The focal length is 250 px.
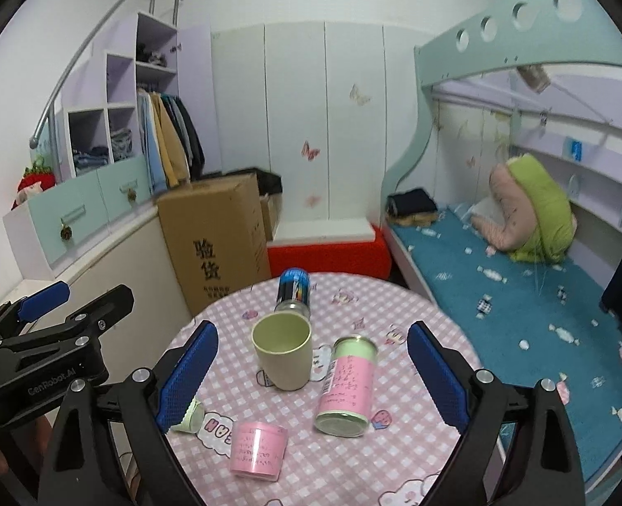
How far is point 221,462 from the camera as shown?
0.229 m

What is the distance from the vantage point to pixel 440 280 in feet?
3.333

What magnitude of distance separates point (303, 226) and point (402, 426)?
60.32 inches

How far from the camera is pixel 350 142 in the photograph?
1568 mm

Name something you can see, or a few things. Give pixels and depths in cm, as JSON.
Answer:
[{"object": "pink-and-green can", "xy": [346, 386], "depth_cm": 27.1}]

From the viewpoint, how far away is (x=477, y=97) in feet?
4.230

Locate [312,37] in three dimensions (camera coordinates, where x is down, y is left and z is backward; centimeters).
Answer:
(-140.3, -1.1, -121.7)

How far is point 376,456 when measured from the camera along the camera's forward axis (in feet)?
0.767

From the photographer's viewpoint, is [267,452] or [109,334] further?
[109,334]

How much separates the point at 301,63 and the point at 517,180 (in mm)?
1508

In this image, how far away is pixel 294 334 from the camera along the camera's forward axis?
0.348 m

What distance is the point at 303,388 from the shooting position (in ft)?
1.119

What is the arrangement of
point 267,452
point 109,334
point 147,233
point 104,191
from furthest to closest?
1. point 147,233
2. point 104,191
3. point 109,334
4. point 267,452

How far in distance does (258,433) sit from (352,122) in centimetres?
169.0

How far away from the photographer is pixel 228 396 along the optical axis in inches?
12.97

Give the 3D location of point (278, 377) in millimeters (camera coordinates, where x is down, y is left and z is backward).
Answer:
(169, 44, -317)

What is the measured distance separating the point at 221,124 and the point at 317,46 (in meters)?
0.827

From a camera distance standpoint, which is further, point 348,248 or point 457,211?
point 457,211
